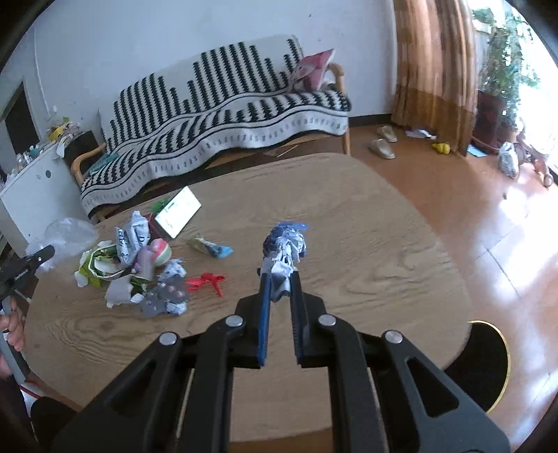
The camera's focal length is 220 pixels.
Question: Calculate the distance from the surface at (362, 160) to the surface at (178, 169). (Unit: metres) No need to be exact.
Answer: I get 1.12 metres.

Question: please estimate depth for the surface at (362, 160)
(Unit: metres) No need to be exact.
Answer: I'd say 1.30 metres.

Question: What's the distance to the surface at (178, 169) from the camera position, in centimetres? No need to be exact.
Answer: It's about 93 centimetres away.

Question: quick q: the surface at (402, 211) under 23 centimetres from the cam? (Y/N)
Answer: N

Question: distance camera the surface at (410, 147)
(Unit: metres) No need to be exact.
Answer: Roughly 1.37 metres.

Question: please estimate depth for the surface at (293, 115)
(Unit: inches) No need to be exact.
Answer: The surface at (293, 115) sits about 36 inches away.

